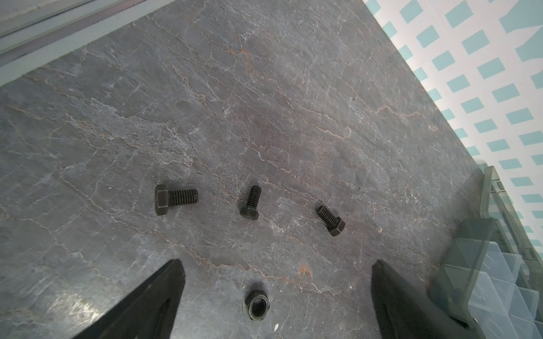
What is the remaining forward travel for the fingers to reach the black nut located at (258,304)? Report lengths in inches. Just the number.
1.9
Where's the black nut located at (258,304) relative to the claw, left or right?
left
